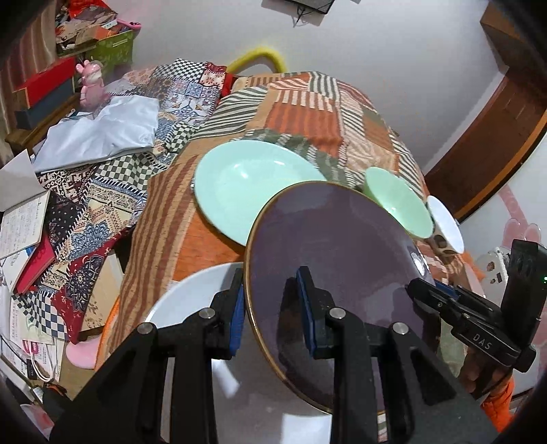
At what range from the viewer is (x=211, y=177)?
23.3 cm

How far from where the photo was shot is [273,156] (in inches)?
11.76

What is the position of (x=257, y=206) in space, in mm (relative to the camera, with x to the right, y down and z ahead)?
(-20, -17, 242)

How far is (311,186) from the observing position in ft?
0.562

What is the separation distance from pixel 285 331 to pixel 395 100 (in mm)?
1983

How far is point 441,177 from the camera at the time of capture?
1.776 meters

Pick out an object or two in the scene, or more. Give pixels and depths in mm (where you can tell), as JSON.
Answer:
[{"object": "small pink figurine", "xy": [91, 85]}, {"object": "large plain white plate", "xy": [191, 301], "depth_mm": 146}, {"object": "shallow mint-green plate", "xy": [239, 184], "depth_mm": 252}]

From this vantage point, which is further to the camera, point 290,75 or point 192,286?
point 290,75

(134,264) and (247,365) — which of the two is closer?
(247,365)

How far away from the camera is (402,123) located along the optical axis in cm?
157.0

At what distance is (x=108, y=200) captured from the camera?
356mm

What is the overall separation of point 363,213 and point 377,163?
343 millimetres

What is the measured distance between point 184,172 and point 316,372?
254 mm

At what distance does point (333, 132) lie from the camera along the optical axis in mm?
433

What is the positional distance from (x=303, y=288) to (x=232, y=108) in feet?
1.608

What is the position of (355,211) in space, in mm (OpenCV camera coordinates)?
(75, -8, 183)

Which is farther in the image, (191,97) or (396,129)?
(396,129)

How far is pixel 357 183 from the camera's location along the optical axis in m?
0.345
